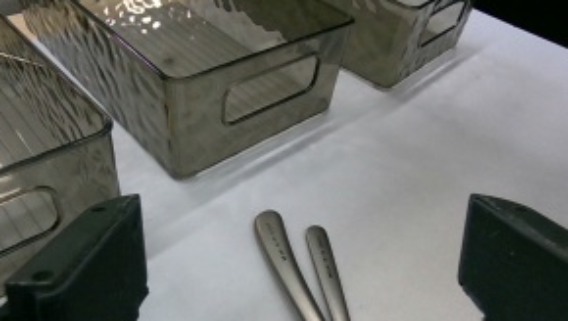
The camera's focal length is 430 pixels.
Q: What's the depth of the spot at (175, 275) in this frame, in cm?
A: 22.4 centimetres
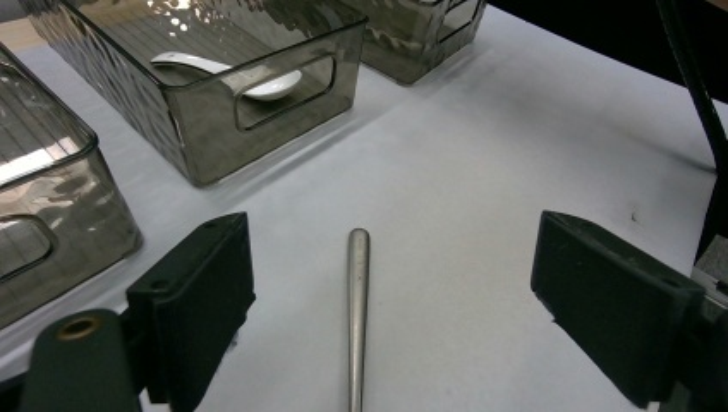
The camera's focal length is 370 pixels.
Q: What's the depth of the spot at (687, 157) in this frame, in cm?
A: 34.6 centimetres
